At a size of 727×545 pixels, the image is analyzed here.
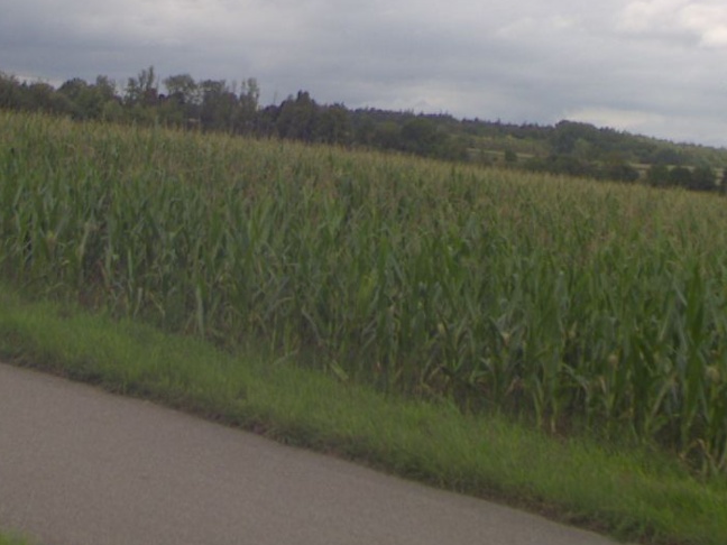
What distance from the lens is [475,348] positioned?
9073 mm

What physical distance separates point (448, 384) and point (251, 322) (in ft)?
5.97

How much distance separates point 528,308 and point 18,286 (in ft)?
16.5

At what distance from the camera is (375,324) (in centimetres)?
1096

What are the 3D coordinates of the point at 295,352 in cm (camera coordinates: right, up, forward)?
(-59, -65, 958)

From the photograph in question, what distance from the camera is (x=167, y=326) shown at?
396 inches

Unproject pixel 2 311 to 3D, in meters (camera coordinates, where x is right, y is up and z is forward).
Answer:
(-3.13, -0.34, 9.37)

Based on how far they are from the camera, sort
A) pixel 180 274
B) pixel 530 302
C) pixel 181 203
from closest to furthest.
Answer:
pixel 530 302, pixel 180 274, pixel 181 203

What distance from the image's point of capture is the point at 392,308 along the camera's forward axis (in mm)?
9371

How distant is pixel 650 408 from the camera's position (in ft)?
27.8

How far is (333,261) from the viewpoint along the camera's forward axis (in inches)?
441

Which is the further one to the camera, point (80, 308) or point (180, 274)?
point (180, 274)

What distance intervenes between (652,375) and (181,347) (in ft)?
13.0

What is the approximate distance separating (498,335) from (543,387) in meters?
0.71

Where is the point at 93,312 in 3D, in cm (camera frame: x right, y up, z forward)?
(-264, -38, 1069)

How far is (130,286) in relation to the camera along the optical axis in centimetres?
1212

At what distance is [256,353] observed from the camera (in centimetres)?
905

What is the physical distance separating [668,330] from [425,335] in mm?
1854

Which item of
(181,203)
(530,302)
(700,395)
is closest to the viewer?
(700,395)

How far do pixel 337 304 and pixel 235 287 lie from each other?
38.7 inches

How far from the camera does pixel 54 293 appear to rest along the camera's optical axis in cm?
1051

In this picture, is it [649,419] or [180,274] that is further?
[180,274]

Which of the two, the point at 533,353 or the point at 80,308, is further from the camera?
the point at 80,308
